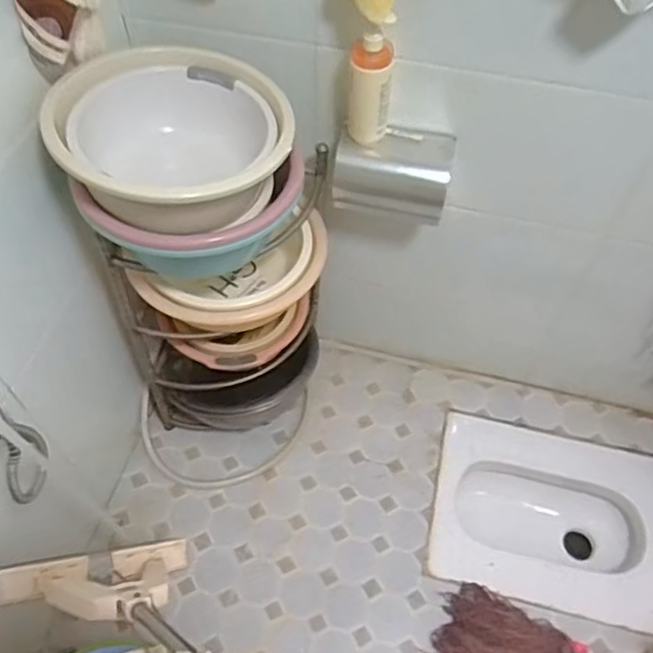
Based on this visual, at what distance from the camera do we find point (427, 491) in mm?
1466

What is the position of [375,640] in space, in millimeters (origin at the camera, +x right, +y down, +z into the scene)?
(100, 649, 1273)

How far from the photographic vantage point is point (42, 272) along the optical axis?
39.19 inches

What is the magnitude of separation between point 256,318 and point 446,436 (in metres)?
0.623

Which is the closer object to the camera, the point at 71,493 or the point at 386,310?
the point at 71,493

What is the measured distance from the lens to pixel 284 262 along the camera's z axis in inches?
49.69

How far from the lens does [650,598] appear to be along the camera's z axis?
4.407ft

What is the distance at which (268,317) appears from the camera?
3.898ft

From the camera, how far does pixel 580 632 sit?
4.264 feet

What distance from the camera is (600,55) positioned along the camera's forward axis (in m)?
0.924

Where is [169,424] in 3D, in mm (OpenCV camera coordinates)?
(-382, 240, 1503)

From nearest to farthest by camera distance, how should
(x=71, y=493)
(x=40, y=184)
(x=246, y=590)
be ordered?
1. (x=40, y=184)
2. (x=71, y=493)
3. (x=246, y=590)

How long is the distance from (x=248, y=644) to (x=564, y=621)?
0.669 meters

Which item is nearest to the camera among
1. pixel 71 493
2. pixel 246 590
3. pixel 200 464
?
pixel 71 493

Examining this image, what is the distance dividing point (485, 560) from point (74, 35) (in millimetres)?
1280

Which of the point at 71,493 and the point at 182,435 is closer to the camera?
the point at 71,493

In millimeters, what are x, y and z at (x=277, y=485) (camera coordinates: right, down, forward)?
(-115, 376, 1457)

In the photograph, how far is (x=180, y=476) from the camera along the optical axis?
1.467m

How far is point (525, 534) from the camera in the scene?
1.514 metres

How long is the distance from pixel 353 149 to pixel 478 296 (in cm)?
55.8

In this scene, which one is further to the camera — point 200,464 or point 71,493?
point 200,464

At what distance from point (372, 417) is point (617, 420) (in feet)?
2.001

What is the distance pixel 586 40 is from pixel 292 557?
3.714 feet
